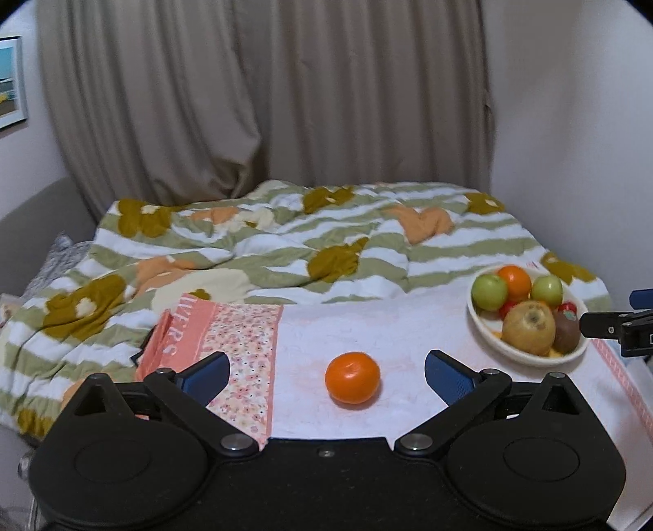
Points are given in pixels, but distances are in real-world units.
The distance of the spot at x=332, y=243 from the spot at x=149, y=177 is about 97.0 centimeters.
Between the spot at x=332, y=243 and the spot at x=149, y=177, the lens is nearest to the spot at x=332, y=243.
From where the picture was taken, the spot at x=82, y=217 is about 117.3 centimeters away.
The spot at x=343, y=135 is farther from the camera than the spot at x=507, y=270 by 91.6 centimeters.
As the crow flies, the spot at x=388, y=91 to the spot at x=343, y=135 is 30.2 centimeters.
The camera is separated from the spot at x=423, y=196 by 116.3 centimeters.
